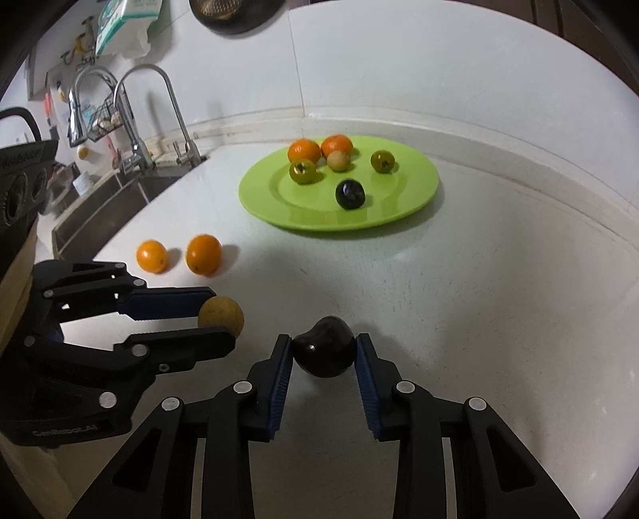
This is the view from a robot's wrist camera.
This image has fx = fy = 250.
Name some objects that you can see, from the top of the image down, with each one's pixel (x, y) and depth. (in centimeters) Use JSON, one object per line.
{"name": "small orange fruit", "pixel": [339, 142], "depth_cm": 27.1}
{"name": "small orange fruit", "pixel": [306, 149], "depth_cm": 26.7}
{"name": "silver faucet", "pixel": [192, 154], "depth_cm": 39.7}
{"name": "green round fruit", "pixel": [383, 161], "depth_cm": 24.7}
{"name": "green round fruit", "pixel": [303, 171], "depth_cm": 24.7}
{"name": "green plate", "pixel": [267, 191], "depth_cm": 25.0}
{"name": "small orange fruit", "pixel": [203, 253], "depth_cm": 17.9}
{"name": "small orange fruit", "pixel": [152, 256], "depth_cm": 19.0}

